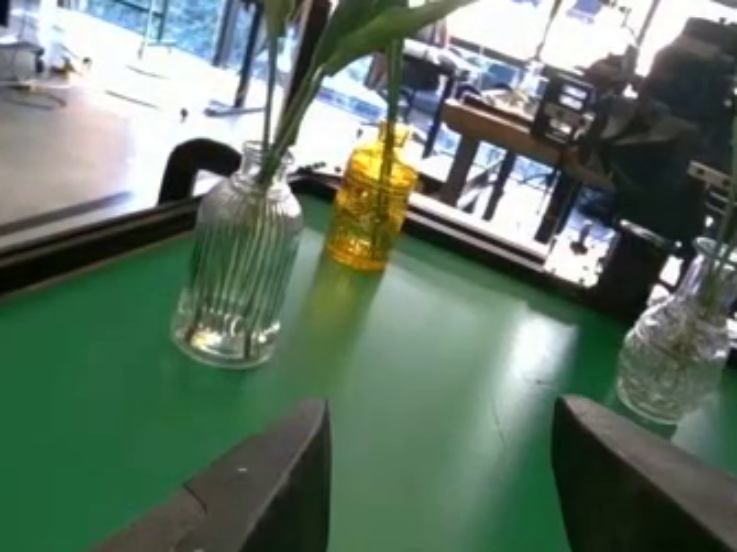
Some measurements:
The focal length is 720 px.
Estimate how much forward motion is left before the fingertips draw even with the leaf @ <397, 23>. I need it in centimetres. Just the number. 31.6
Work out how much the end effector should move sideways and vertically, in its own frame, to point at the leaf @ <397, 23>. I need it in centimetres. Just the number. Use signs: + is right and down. (-0.1, -6.9)
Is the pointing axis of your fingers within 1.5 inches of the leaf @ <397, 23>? Nope
